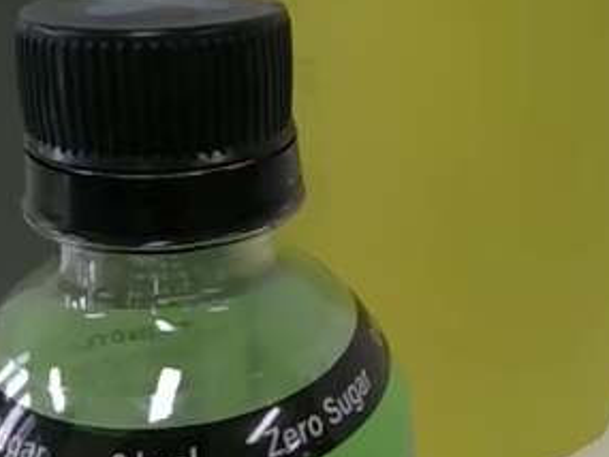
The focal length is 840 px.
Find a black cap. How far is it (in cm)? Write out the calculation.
Position in the image: (125, 116)
Endpoints: (25, 124), (292, 108)
Apparent size = sqrt((292 - 25)^2 + (124 - 108)^2) = 267 px
Real size ≈ 2.8 cm
Depth = focal length * real size / apparent size = 840 * 2.8 / 267 = 8.8 cm
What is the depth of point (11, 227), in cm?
32.4
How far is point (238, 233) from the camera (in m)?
0.089
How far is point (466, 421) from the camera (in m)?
0.316
